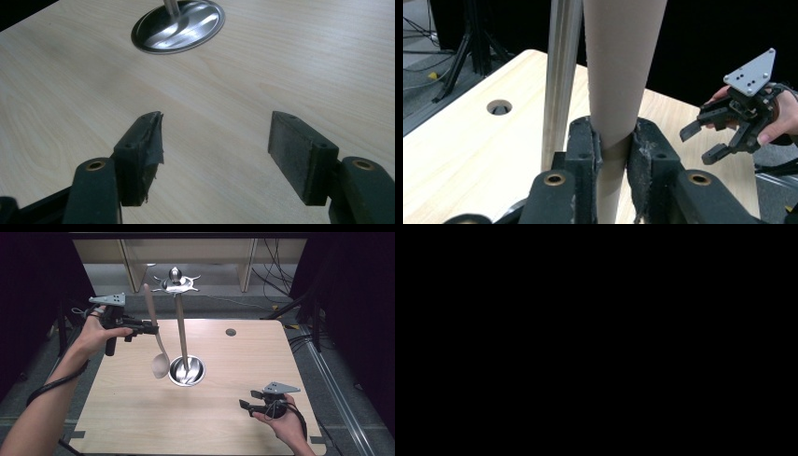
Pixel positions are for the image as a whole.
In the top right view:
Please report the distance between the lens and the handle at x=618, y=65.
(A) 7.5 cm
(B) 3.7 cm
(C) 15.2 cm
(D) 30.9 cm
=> A
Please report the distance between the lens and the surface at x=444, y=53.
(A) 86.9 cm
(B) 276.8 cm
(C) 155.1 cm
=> C
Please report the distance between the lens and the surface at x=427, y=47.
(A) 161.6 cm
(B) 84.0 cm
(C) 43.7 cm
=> A
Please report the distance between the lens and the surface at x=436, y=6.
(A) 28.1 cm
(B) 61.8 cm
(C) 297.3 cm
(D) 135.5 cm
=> D
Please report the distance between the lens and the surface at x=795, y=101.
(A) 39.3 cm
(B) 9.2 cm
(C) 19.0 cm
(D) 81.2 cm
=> A
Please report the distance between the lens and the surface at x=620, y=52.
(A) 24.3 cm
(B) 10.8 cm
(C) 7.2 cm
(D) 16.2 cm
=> C
